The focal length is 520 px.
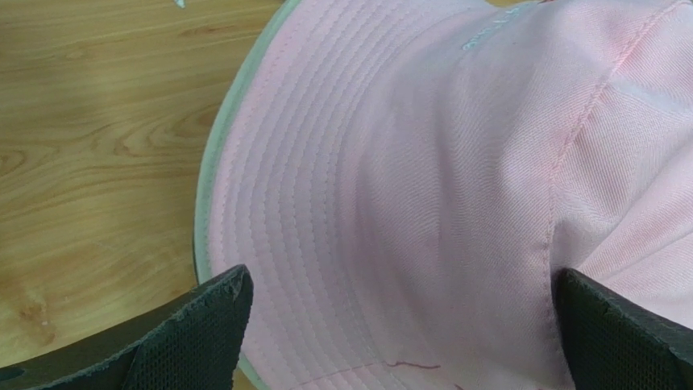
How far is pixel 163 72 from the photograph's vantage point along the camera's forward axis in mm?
381

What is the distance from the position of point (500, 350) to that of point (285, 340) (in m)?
0.078

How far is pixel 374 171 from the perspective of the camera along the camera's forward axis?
16.3cm

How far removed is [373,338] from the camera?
17.9 centimetres

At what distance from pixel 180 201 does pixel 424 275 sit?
24.5 centimetres

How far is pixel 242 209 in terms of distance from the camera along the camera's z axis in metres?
0.178

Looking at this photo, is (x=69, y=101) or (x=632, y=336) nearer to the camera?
(x=632, y=336)

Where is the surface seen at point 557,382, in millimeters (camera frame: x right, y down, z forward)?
(58, 52, 136)

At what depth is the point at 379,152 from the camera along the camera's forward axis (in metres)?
0.162

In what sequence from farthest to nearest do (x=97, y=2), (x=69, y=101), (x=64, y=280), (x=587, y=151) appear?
1. (x=97, y=2)
2. (x=69, y=101)
3. (x=64, y=280)
4. (x=587, y=151)

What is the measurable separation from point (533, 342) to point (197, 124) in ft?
0.980

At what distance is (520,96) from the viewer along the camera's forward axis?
5.28 inches

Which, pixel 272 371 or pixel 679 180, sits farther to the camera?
pixel 272 371

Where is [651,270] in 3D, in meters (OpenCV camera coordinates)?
(0.085, 0.021, 0.135)

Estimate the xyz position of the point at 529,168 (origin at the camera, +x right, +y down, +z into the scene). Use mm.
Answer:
(46, -7, 129)

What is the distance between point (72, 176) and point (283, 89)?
22.8 cm

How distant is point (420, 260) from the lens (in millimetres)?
152

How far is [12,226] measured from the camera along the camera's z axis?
0.332 m

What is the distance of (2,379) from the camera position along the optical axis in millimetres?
79

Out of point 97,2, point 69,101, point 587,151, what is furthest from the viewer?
point 97,2

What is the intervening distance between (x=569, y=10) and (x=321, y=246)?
0.341ft

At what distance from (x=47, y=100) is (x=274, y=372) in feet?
0.879

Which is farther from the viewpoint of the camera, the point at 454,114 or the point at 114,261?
the point at 114,261
